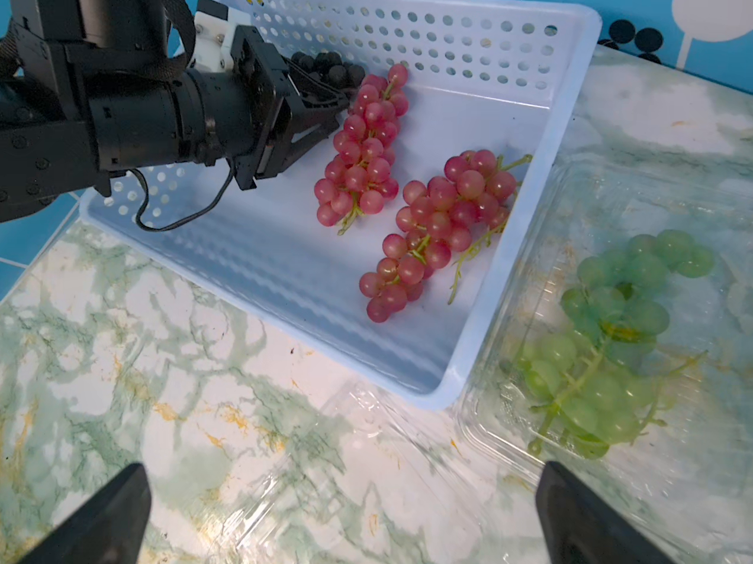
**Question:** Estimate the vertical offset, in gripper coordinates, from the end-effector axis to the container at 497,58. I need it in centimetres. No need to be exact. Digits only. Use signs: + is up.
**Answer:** +8

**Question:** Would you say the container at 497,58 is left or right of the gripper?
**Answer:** right

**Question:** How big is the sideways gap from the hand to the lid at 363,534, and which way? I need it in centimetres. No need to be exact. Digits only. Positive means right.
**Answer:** +2

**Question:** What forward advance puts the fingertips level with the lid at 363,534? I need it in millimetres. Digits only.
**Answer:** 94

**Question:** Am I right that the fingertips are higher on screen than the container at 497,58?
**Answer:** no

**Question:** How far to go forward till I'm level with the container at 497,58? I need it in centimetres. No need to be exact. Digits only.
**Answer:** 28

